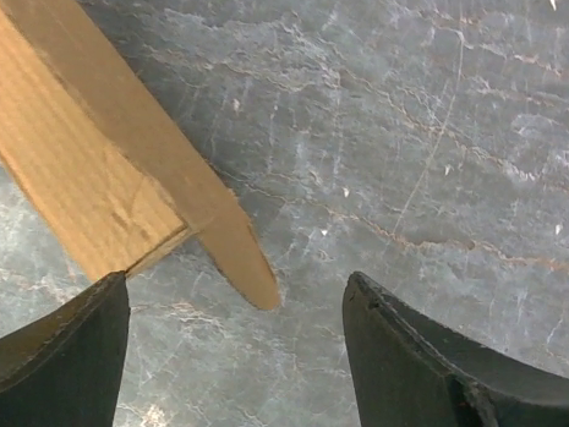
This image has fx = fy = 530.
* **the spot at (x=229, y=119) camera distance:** 27.2 cm.
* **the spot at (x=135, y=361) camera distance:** 26.1 cm.
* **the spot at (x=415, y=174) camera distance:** 29.0 cm.
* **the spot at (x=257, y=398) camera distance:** 27.3 cm.
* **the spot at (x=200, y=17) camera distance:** 27.0 cm.
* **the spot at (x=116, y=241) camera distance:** 17.1 cm.
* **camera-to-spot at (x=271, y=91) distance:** 27.6 cm.
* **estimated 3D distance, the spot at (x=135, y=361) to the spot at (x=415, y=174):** 17.6 cm.
